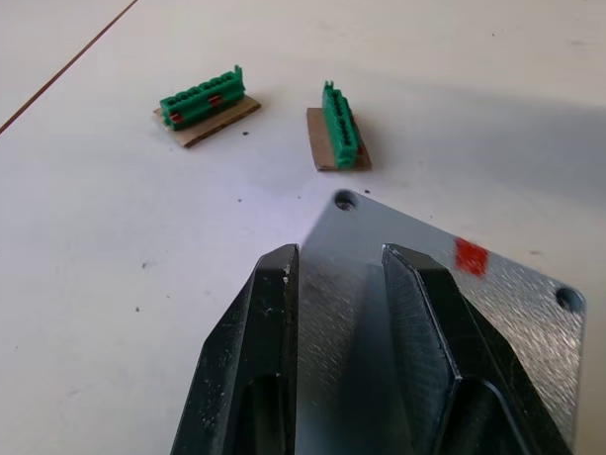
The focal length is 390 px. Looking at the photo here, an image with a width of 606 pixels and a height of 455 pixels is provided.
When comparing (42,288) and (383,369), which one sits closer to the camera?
(383,369)

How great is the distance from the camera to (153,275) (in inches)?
5.77

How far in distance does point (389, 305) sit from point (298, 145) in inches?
4.90

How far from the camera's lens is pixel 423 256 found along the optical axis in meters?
0.085

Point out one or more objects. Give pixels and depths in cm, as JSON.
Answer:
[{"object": "flat grey lid", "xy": [500, 316], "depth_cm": 9.9}]

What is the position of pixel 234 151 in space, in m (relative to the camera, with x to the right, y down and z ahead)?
(-0.033, -0.037, 0.188)

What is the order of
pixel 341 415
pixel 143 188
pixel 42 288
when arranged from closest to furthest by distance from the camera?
pixel 341 415 → pixel 42 288 → pixel 143 188

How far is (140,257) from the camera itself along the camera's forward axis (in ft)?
0.492

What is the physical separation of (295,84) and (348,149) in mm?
69

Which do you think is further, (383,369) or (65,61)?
(65,61)

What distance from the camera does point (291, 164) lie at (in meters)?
0.187

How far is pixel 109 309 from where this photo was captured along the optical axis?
13.7cm

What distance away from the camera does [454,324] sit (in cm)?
6.6

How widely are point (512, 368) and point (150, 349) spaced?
0.111 metres

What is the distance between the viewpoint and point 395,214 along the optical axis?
0.128 metres

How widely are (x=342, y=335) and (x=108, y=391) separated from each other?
80 mm

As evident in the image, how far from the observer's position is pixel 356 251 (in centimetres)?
11.4

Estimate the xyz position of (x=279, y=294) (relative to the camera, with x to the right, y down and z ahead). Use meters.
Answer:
(-0.004, 0.012, 0.072)
